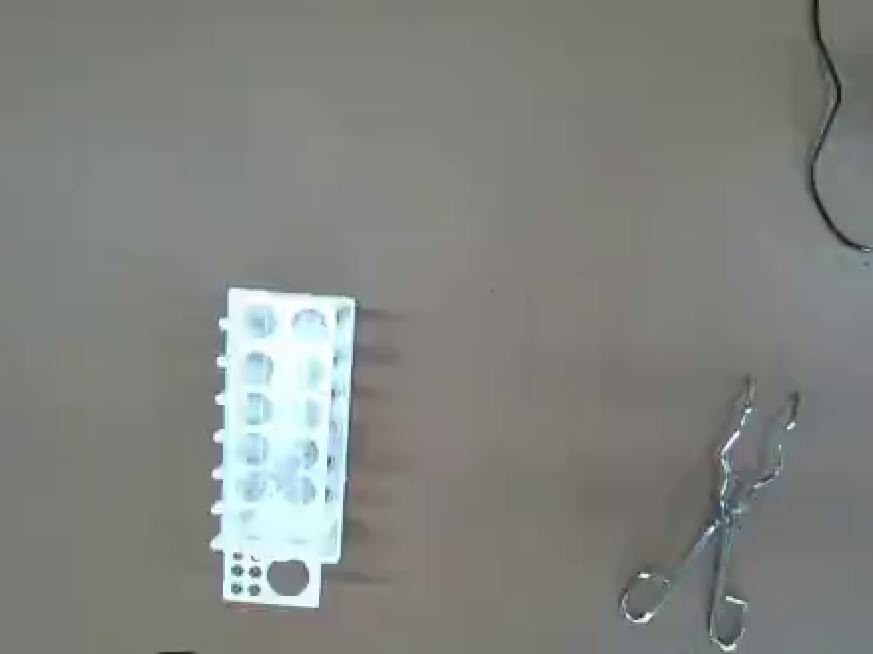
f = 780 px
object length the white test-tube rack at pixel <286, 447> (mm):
223
